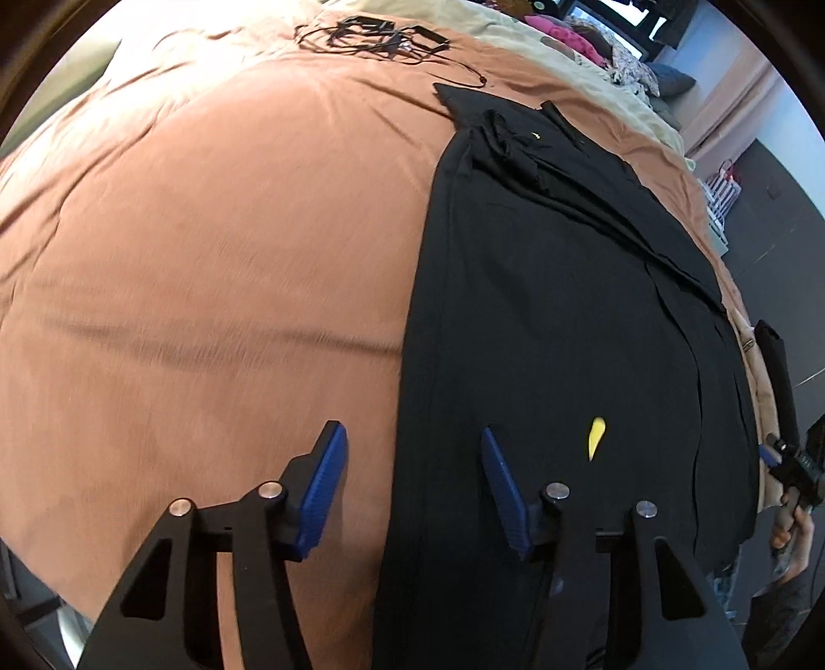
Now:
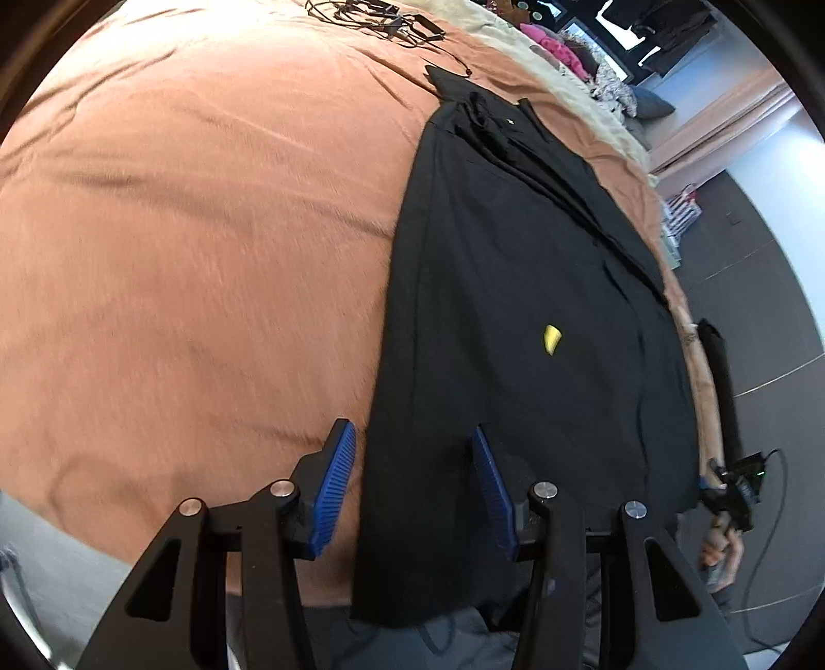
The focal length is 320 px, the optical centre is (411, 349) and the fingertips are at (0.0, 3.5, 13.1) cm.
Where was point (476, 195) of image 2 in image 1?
[502, 259]
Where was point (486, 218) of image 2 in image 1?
[516, 287]
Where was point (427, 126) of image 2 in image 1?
[438, 169]
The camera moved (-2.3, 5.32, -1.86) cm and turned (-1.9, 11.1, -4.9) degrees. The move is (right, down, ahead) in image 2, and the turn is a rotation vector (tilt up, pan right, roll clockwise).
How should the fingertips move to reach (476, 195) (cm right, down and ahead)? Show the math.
Same point in image 1: (502, 259)
Lens distortion: too large to triangulate
Depth by eye ≈ 21.1 cm
Right of the camera ≈ 4.7 cm
Down from the camera ≈ -11.3 cm
Offset = (right, down, depth) - fingertips = (4.7, -11.3, 21.1) - (0.0, 3.5, 13.1) = (4.7, -14.8, 8.0) cm
Is that point where the fingertips would close? no
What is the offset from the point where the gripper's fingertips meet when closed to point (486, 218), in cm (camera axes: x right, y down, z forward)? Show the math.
Same point in image 1: (516, 287)
Lens distortion: too large to triangulate
Depth by eye ≈ 20.5 cm
Right of the camera ≈ 5.2 cm
Down from the camera ≈ -9.1 cm
Offset = (right, down, depth) - fingertips = (5.2, -9.1, 20.5) - (0.0, 3.5, 13.1) = (5.2, -12.6, 7.4) cm
Is that point where the fingertips would close? no
